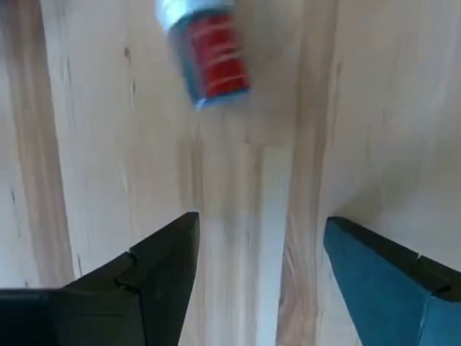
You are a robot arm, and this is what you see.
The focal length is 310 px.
From the small red-labelled bottle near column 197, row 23, is the gripper toward the left or right edge of the image?
Options: left | right
right
Should a helper move the white cap near column 172, row 15 left or right, as seen here, to put it in line with the gripper?
Options: left | right
right
Considering only up and down in the image, which one takes the gripper toward the white cap near column 172, row 15?
Options: down | up
up
